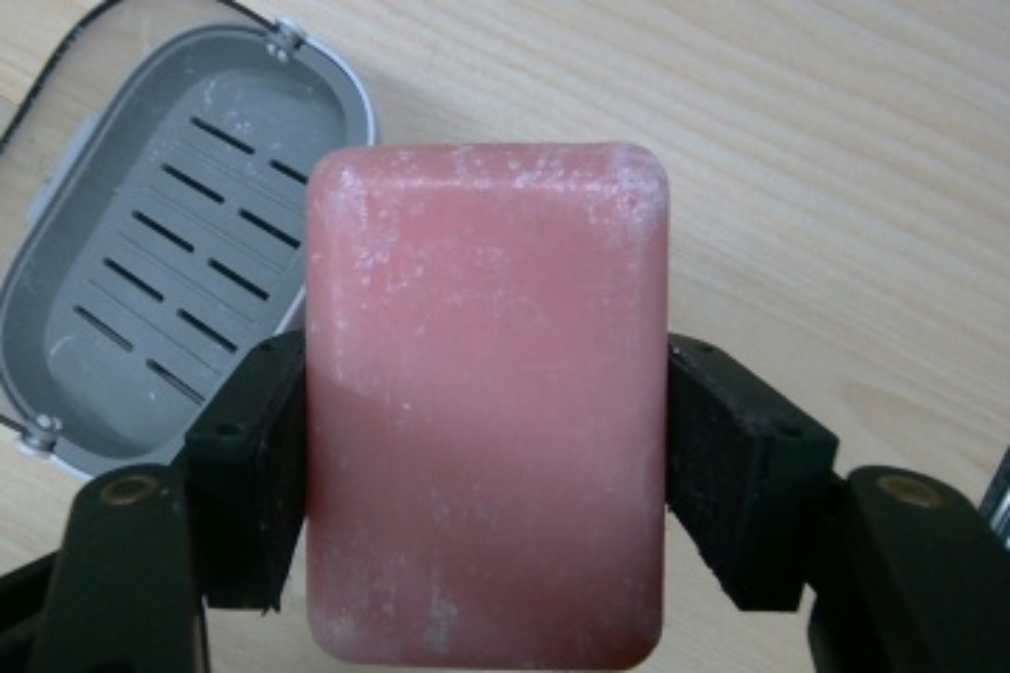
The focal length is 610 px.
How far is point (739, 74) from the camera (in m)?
0.206
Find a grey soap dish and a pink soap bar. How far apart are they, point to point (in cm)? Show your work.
Grey soap dish: pixel (113, 279), depth ≈ 17.8 cm
Pink soap bar: pixel (489, 245), depth ≈ 8.1 cm
Offset across the image ≈ 10.1 cm
Depth offset = 17.8 - 8.1 = 9.7 cm
Distance = √(offset across the image² + depth offset²) = √(10.1² + 9.7²) = 14.0 cm
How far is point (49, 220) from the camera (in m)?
0.171
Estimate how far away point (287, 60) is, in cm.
16.2
